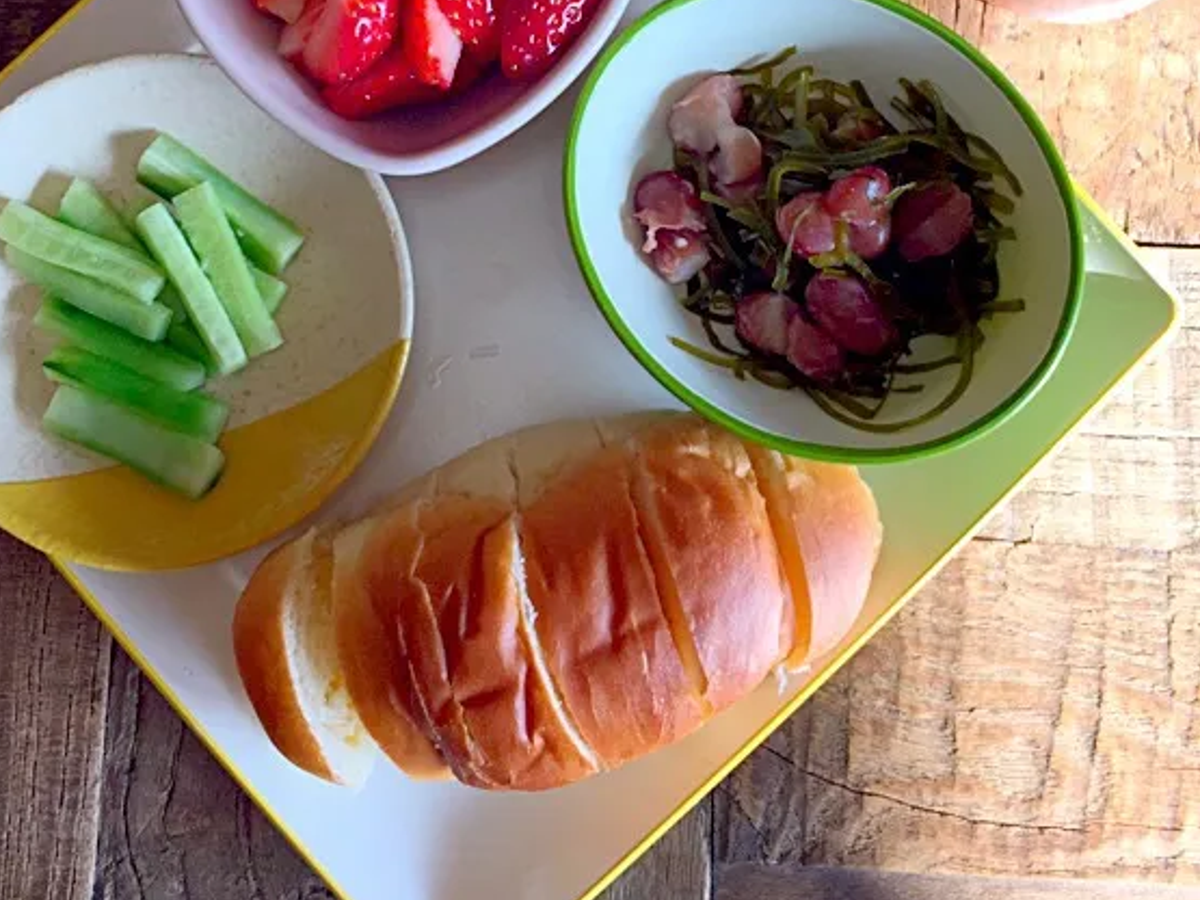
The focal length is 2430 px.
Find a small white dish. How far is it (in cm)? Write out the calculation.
Location: (837, 53)
Edges: (604, 61), (1054, 360)
Apparent span = √((1054 − 604)² + (360 − 61)²) = 540 px
True span ≈ 13.2 cm
Depth = focal length × true span ÷ apparent span = 2430 × 13.2 ÷ 540 = 59.4 cm
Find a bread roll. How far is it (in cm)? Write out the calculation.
Location: (552, 604)
Edges: (247, 682), (876, 520)
Apparent span = √((876 − 247)² + (682 − 520)²) = 650 px
True span ≈ 16.0 cm
Depth = focal length × true span ÷ apparent span = 2430 × 16.0 ÷ 650 = 59.8 cm
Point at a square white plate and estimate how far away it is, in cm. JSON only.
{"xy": [511, 340], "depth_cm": 64.2}
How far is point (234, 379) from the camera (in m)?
0.646
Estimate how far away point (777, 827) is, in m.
0.675
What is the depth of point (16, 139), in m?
0.633
